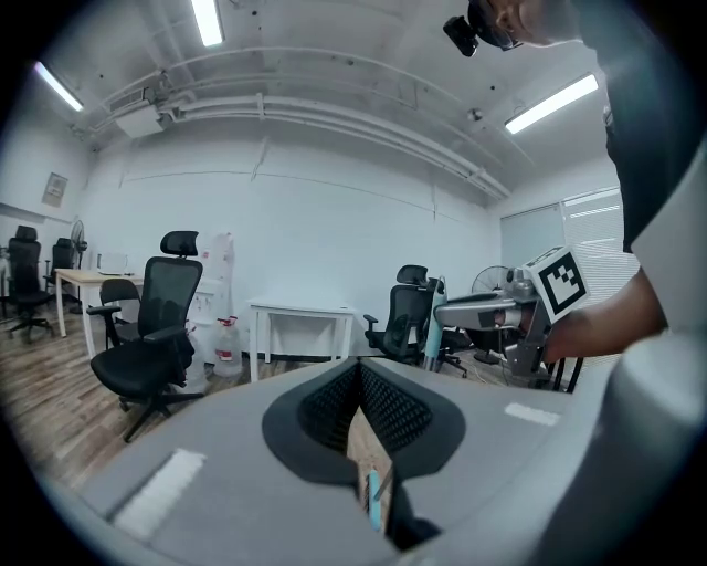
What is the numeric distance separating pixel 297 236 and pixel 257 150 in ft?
4.02

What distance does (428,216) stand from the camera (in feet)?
6.83

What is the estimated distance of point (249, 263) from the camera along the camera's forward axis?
61.75 inches

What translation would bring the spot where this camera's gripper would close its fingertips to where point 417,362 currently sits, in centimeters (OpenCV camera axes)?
(77.9, 97.2, 178.4)

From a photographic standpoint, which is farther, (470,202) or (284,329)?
(470,202)

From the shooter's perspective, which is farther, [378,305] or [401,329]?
[378,305]

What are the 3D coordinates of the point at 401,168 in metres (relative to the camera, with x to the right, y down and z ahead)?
(0.650, -1.528, 1.993)

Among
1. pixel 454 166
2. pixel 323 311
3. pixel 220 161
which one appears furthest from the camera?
pixel 454 166

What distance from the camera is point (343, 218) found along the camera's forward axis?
179.7 cm

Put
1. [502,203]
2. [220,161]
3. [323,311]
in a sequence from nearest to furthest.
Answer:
[323,311]
[220,161]
[502,203]

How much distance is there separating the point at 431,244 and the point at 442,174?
1252 mm

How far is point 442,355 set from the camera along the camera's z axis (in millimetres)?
1789

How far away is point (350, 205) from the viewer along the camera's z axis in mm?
1818

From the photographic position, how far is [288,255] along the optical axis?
1669 mm

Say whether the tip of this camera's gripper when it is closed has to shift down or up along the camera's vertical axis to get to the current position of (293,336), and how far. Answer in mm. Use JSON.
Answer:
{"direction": "down", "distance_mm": 556}

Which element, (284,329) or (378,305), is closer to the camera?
(284,329)

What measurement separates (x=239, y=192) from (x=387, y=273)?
6.333 feet

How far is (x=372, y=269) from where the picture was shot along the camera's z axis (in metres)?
1.89

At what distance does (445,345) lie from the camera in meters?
1.66

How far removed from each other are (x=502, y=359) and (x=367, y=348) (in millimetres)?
2058

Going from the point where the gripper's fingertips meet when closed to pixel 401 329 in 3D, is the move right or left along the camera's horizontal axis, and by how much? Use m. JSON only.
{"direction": "right", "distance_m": 0.416}

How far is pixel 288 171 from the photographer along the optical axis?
5.379 ft

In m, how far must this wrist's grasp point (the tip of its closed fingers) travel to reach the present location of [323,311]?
1.16

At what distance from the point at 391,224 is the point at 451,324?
6.318ft

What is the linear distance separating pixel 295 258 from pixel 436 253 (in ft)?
5.88

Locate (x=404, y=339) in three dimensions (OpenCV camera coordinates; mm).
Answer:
(443, 522, 1376)

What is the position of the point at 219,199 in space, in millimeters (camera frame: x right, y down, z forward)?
(-1499, -898, 1453)
